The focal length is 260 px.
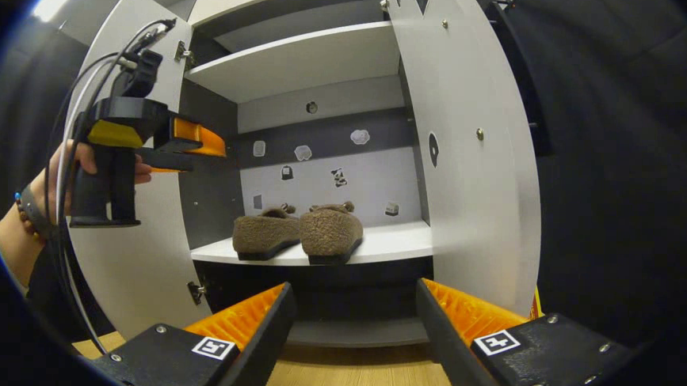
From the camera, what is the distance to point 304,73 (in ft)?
1.850

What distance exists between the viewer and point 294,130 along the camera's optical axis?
28.49 inches

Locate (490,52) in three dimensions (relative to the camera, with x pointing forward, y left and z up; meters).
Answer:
(0.104, -0.084, 0.088)

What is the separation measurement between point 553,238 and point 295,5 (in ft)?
3.676

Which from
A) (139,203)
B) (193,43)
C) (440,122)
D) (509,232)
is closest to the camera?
(509,232)

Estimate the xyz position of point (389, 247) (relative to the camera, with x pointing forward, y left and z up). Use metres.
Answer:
(0.417, -0.077, -0.106)

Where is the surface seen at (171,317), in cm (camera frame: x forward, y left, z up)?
(33.8, 32.6, -28.3)

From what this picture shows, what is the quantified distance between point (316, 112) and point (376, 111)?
7.08 inches

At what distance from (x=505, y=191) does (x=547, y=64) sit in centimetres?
97.8

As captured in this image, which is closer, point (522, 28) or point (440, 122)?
point (440, 122)

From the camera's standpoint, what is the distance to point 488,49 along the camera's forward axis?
0.104 meters

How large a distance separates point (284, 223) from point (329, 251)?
13.8 cm

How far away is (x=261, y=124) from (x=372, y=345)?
0.715m

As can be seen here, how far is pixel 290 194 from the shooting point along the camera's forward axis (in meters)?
0.748

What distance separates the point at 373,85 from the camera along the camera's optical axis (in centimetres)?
68.5

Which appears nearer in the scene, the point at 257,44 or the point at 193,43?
the point at 193,43

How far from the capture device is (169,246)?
0.389 m

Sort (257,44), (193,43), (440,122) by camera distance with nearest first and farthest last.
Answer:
(440,122) → (193,43) → (257,44)

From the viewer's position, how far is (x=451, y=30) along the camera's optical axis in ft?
0.436

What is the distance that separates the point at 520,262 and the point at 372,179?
61.5 centimetres

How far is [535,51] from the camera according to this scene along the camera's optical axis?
24.33 inches

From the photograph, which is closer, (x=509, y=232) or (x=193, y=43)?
(x=509, y=232)

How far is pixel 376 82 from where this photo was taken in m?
0.683
